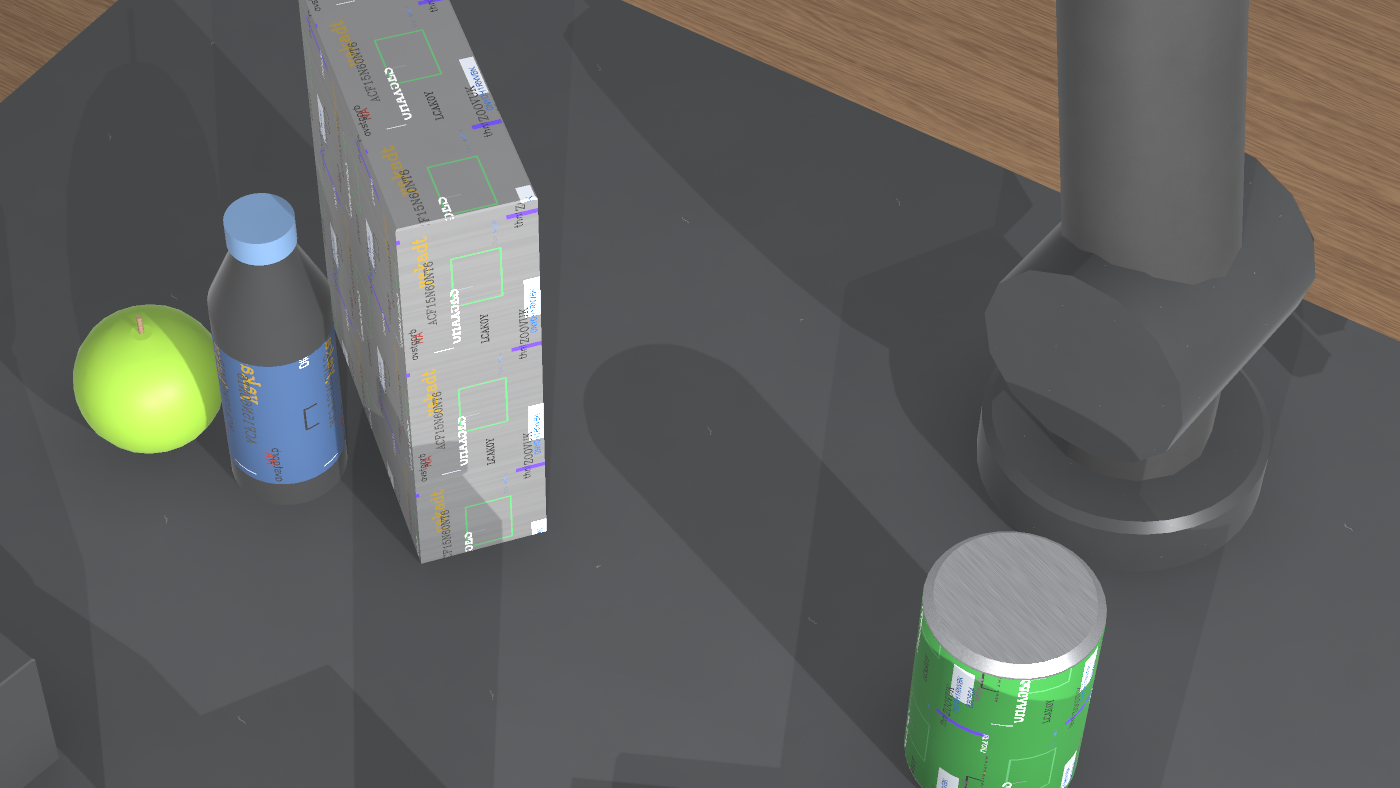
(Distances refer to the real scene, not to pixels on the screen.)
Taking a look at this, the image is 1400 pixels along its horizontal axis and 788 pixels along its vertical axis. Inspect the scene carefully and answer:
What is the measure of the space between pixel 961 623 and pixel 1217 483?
20.2 centimetres

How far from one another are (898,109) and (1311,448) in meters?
1.542

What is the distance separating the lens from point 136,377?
1343 mm

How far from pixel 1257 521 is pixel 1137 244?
19.5cm

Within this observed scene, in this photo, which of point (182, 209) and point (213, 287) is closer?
point (213, 287)

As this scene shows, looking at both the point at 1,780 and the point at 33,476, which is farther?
the point at 33,476

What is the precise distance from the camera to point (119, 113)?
1.536m

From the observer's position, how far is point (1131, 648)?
1.328m

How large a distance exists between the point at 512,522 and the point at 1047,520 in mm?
239

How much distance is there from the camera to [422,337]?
1.239 m

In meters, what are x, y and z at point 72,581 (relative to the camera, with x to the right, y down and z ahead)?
(-0.279, 0.083, 1.339)

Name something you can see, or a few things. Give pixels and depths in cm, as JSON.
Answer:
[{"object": "box", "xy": [430, 267], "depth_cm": 121.0}, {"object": "can", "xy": [1003, 664], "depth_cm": 118.5}]

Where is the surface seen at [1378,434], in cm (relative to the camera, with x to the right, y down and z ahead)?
(31.8, 1.9, 141.2)

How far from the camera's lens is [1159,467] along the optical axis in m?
1.341

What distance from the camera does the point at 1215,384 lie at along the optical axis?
1.274 m

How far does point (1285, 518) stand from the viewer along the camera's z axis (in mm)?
1378

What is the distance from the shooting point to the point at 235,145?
4.994 ft

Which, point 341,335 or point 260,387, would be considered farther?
point 341,335
